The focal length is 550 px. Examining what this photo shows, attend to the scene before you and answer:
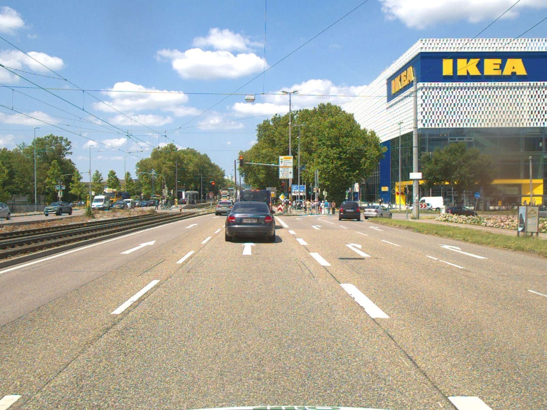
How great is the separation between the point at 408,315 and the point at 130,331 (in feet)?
12.0

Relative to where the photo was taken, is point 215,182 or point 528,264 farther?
point 215,182

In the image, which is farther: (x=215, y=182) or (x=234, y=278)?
(x=215, y=182)

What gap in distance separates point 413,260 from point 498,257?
2.89 meters

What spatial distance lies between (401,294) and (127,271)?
5792 mm

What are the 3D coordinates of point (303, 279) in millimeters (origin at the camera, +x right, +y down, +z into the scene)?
(576, 1387, 10779)

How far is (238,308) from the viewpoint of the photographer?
775 centimetres

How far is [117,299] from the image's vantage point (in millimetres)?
8390

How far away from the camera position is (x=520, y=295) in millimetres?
9263

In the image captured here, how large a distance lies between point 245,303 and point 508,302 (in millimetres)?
4038

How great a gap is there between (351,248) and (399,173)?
63.6 meters

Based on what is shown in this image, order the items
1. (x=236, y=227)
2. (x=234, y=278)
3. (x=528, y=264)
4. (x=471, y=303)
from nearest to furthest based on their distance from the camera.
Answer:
(x=471, y=303)
(x=234, y=278)
(x=528, y=264)
(x=236, y=227)

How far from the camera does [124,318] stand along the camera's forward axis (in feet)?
23.0

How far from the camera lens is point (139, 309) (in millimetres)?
7539

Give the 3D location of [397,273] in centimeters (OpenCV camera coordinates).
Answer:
(266, 140, 1187)

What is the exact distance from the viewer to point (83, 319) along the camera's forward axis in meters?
6.90

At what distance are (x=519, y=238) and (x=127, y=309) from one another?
15.6 m

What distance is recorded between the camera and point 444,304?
8331 millimetres

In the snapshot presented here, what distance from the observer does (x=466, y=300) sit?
8.57 m

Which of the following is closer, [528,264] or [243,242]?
[528,264]

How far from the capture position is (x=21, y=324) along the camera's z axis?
21.9ft

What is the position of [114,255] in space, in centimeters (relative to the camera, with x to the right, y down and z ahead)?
(-429, 130, 1484)

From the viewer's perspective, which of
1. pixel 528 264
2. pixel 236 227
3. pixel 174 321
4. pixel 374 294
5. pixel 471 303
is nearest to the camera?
pixel 174 321
